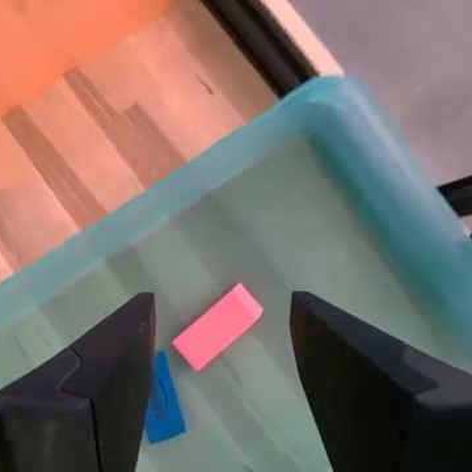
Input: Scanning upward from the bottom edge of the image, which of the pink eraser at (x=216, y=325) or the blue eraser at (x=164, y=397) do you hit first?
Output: the blue eraser
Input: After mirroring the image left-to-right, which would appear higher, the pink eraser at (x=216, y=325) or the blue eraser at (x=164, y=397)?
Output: the pink eraser
